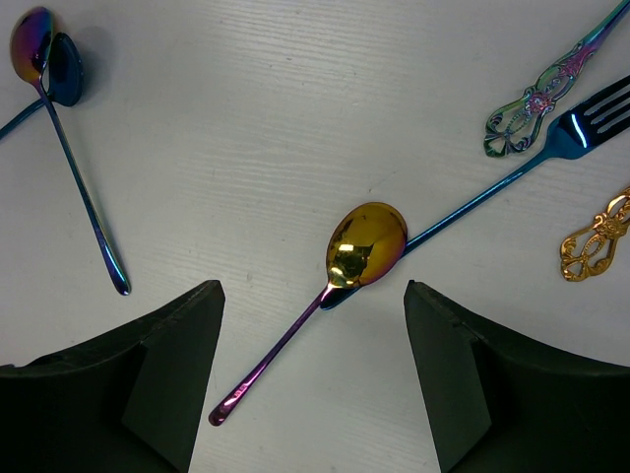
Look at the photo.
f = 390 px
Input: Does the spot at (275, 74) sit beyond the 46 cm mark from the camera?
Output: No
